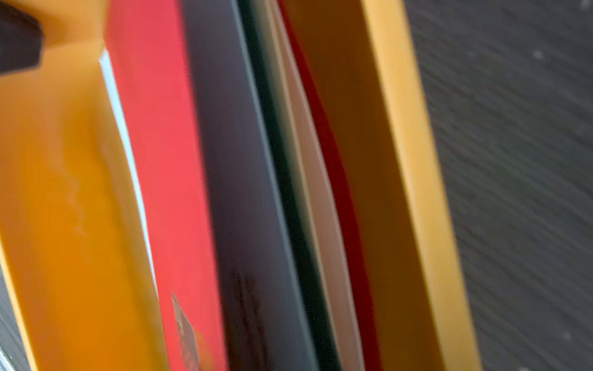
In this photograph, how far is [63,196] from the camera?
0.485ft

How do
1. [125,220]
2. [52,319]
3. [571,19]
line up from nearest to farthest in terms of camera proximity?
[571,19]
[52,319]
[125,220]

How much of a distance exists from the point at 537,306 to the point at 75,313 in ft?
0.617

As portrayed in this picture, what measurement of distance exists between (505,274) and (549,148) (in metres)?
0.040

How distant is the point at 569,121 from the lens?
115 millimetres

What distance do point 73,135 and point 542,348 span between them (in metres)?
0.209

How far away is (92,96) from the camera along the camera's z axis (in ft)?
0.496

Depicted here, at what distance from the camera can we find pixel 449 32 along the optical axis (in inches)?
4.76

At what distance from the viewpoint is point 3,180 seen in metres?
0.129

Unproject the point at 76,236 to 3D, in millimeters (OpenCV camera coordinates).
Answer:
(-112, 24, 149)

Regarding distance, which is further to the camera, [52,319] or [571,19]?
[52,319]

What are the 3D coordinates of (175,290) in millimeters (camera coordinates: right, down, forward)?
(-49, 39, 123)

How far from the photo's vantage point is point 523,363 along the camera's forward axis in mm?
126

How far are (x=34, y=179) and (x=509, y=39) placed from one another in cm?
19.4

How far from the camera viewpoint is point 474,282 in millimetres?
128

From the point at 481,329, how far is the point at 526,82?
0.078 m

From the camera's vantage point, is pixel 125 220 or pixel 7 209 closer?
pixel 7 209

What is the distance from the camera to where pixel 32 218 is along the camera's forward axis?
13.6 cm

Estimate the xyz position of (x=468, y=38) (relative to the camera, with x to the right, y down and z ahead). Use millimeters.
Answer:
(53, -43, 119)

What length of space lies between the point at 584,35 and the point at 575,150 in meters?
0.030

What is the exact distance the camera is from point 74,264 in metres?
0.146

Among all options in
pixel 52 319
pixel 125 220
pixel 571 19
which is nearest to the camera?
pixel 571 19
